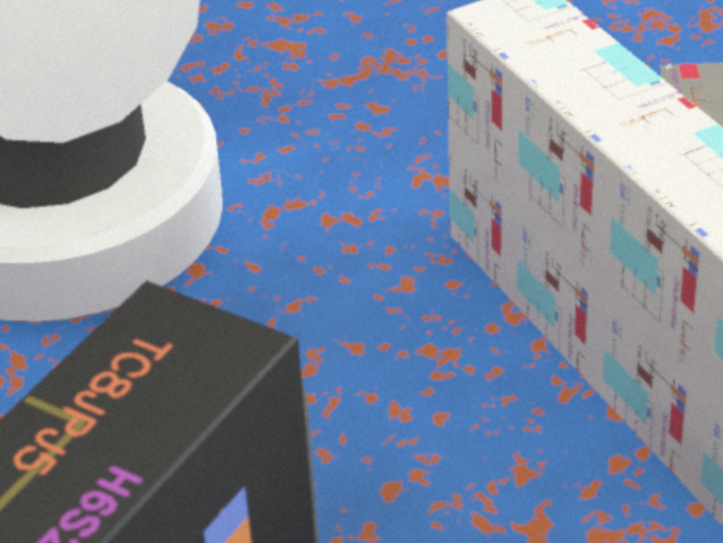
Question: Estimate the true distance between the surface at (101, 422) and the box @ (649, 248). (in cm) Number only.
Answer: 22.6

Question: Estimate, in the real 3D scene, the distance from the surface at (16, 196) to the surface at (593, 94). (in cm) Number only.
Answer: 21.1

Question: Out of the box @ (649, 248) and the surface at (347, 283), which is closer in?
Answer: box @ (649, 248)

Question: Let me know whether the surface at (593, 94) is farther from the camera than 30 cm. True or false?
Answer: true

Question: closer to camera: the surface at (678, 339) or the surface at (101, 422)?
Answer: surface at (101, 422)

